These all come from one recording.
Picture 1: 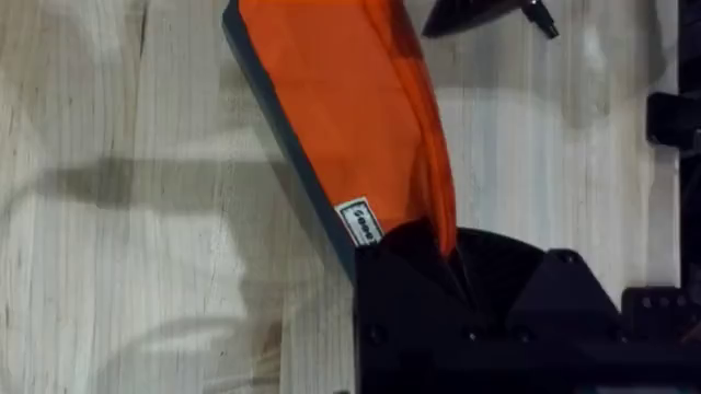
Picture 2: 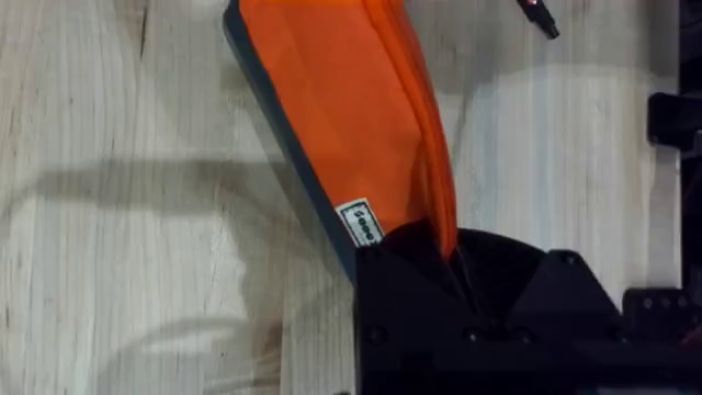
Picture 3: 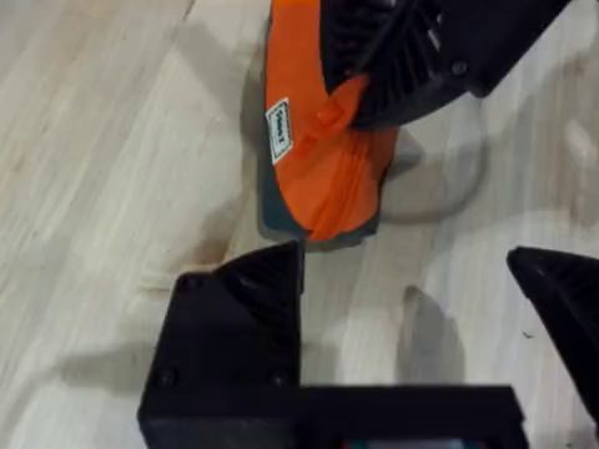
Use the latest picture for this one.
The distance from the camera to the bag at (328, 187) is 23.7 cm.
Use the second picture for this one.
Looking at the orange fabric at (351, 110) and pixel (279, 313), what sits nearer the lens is the orange fabric at (351, 110).
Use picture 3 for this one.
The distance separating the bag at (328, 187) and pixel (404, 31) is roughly 8.4 cm.
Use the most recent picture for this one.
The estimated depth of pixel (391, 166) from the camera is 35.1 cm.
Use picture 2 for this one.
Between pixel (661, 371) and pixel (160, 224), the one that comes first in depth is pixel (661, 371).
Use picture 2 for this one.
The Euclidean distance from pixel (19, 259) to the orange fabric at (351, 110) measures 19.5 cm.
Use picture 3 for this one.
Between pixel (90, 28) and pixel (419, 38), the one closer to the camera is pixel (419, 38).
